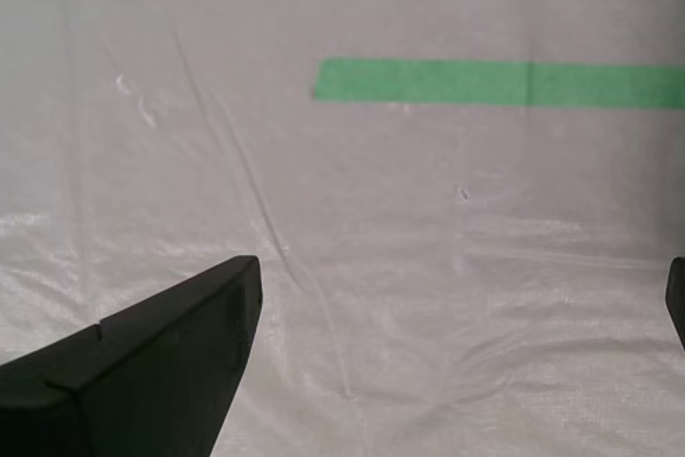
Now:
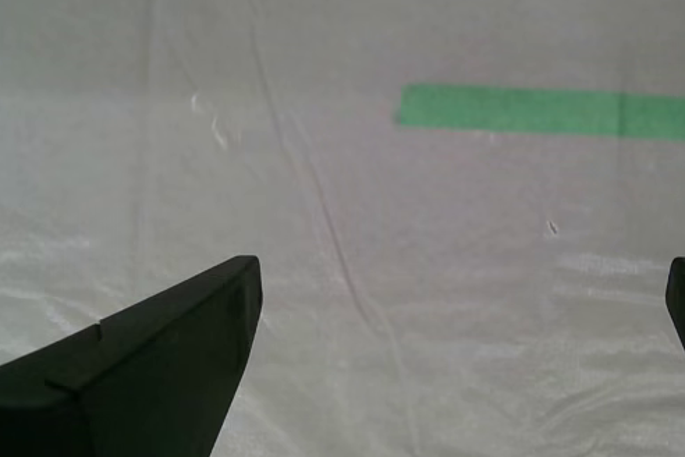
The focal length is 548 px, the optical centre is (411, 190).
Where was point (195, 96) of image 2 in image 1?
[120, 78]
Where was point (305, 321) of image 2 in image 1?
hidden
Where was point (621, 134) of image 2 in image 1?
[530, 102]
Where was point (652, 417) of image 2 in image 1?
[556, 358]
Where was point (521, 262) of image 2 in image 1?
[436, 226]
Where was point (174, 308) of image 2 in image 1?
on the gripper
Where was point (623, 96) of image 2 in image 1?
[532, 65]
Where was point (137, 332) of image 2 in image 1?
on the gripper
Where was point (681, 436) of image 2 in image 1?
[582, 374]
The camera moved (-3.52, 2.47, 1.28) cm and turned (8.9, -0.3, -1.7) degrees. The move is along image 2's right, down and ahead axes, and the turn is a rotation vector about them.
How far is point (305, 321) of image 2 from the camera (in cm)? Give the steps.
Same point in image 1: hidden, so can't triangulate
Depth ≈ 23.4 cm
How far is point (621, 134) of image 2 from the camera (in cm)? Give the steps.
Same point in image 1: (530, 102)
Lens distortion: small
With the camera's turn undone = (530, 102) rotated by (-8.9, 0.3, 1.7) degrees = (533, 191)
Shift in x = 533 - 621 = -88 px
Pixels from centre = 533 - 411 = 122 px
Depth = (focal length * move right - pixels from centre * move ahead) / shift = (548 * (-3.52) - 122 * 1.28) / (-88) = (-1928.96 - 156.16) / (-88) = -2085.12 / (-88) = 23.7 cm
